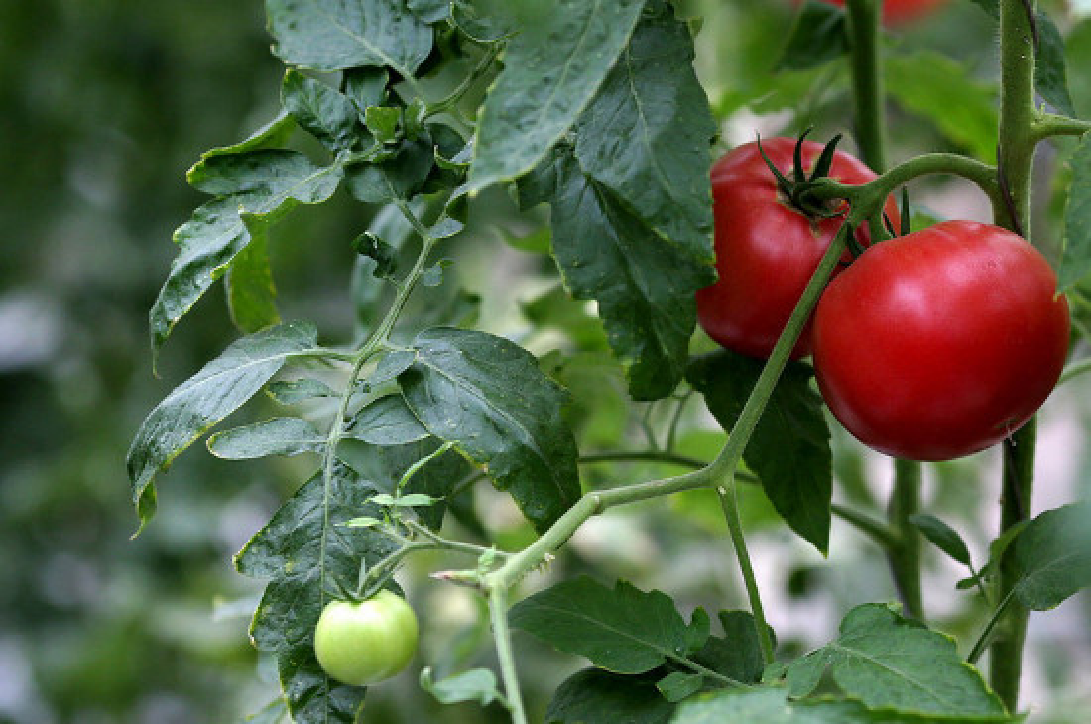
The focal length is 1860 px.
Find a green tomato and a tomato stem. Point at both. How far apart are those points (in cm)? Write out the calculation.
Green tomato: at (365, 639), depth ≈ 50.1 cm
Tomato stem: at (746, 566), depth ≈ 55.6 cm
Gap in the image plane ≈ 10.9 cm
Depth gap = 55.6 - 50.1 = 5.5 cm
Total distance = sqrt(gap in the image plane^2 + depth gap^2) = sqrt(10.9^2 + 5.5^2) = 12.2 cm
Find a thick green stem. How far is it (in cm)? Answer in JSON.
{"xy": [661, 486], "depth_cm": 53.3}
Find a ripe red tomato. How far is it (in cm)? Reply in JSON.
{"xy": [941, 340], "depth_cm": 54.1}
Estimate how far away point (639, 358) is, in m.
0.549
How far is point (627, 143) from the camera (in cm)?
52.8
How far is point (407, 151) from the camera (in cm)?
58.6
